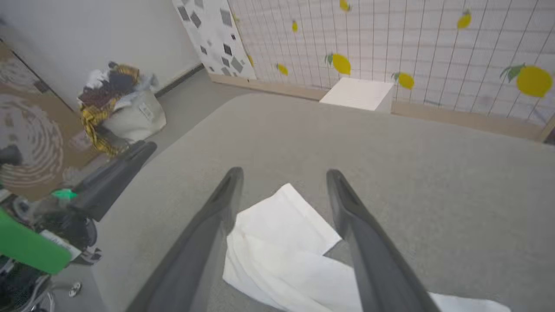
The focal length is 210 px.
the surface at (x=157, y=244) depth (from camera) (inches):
13
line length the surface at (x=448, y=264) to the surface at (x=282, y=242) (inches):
7
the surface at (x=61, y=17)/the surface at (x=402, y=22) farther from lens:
surface at (x=61, y=17)
